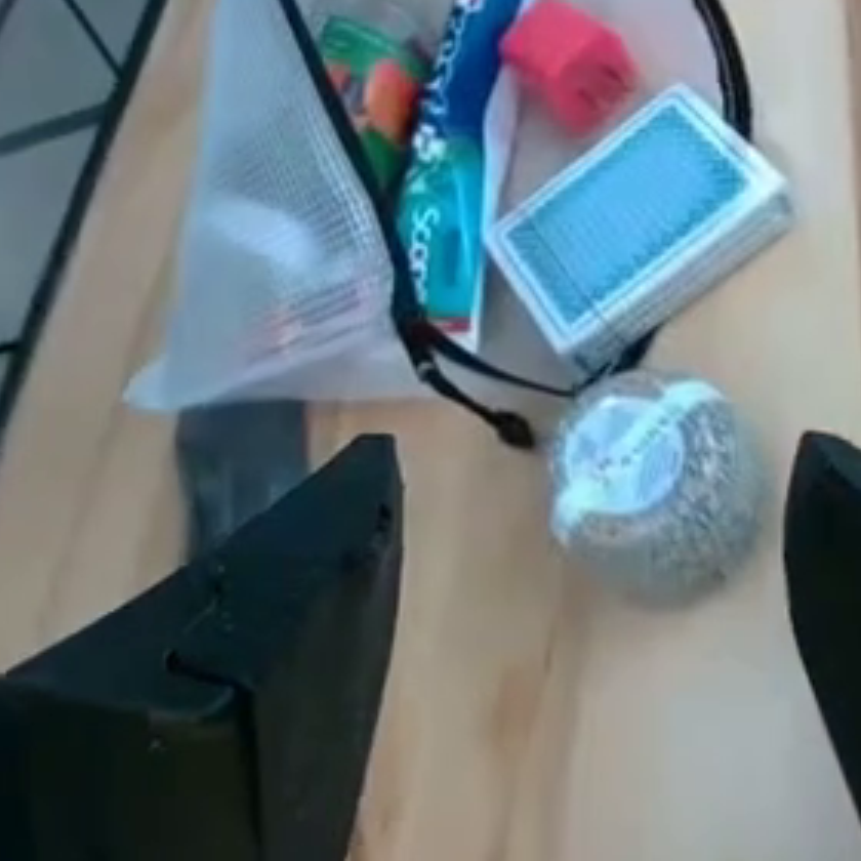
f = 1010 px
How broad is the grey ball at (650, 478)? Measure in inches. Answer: approx. 2.4 inches
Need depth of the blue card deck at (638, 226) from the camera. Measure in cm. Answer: approx. 33.9 centimeters
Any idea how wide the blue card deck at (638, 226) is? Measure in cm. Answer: approx. 9.3 centimeters
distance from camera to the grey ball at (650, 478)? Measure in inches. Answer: approx. 10.6 inches
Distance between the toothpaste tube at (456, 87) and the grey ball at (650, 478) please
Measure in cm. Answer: approx. 18.5 centimeters
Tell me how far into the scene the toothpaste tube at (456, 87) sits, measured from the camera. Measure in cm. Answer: approx. 38.5 centimeters
